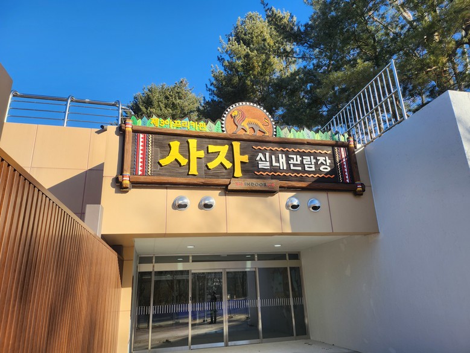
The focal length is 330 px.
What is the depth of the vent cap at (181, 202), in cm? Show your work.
Endpoints: (172, 203), (189, 203)
Real size ≈ 31.3 cm
Apparent size = 189 − 172 = 17 px
Depth = focal length × real size ÷ apparent size = 330 × 31.3 ÷ 17 = 607.6 cm
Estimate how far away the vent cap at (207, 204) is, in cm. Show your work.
Endpoints: (199, 203), (215, 203)
Real size ≈ 30.7 cm
Apparent size = 215 − 199 = 16 px
Depth = focal length × real size ÷ apparent size = 330 × 30.7 ÷ 16 = 633.2 cm
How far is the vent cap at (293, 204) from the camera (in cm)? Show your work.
Endpoints: (292, 196), (292, 210)
Real size ≈ 29.7 cm
Apparent size = 210 − 196 = 14 px
Depth = focal length × real size ÷ apparent size = 330 × 29.7 ÷ 14 = 700.1 cm
